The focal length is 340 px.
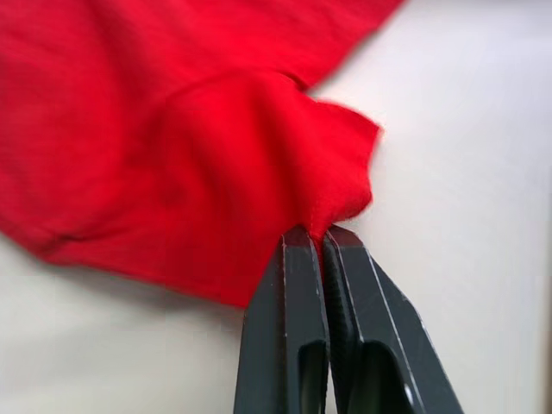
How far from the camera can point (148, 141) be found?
14.6cm

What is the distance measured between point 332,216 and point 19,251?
11.8 centimetres

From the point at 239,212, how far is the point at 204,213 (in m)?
0.015

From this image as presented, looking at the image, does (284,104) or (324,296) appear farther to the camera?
(284,104)

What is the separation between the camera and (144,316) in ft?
0.375

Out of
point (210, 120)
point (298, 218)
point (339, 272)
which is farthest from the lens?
point (210, 120)

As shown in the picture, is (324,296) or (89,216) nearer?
(324,296)

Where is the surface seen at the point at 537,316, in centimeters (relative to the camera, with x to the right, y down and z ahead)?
(8.7, 3.7, 11.1)

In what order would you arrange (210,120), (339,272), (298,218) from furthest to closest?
1. (210,120)
2. (298,218)
3. (339,272)

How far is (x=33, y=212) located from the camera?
0.130 meters

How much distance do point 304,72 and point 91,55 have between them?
11.2 centimetres

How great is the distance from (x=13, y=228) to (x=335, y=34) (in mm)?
180

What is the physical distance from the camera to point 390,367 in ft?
0.183

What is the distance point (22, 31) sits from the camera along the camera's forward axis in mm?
183

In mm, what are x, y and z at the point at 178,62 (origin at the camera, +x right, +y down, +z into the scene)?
(-46, -68, 160)

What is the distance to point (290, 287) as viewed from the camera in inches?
2.59

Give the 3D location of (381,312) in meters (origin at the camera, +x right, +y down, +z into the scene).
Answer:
(0.019, 0.019, 0.061)

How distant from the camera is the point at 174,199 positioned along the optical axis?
12.8 centimetres

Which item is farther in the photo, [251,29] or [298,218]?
[251,29]

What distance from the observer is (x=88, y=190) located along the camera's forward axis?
13.5 centimetres

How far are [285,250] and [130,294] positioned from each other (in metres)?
0.072

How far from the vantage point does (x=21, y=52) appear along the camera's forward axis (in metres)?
0.177

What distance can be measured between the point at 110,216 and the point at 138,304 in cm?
3.5
